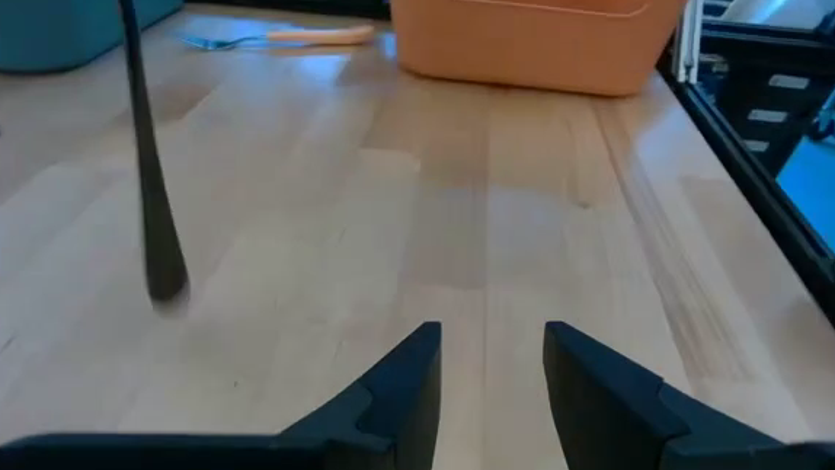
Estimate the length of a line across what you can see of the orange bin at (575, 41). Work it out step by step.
Real span ≈ 23.4 cm
Edge pixels: (397, 43), (664, 43)
Span in the image = 664 − 397 = 267 px
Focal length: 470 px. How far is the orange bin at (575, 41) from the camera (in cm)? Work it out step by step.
Depth = focal length × real span / span in the image = 470 × 23.4 / 267 = 41.2 cm
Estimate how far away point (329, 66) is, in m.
0.449
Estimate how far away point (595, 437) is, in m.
0.078
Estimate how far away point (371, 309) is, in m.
0.232
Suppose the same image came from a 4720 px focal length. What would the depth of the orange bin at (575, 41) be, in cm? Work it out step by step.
Depth = focal length × real span / span in the image = 4720 × 23.4 / 267 = 413.7 cm
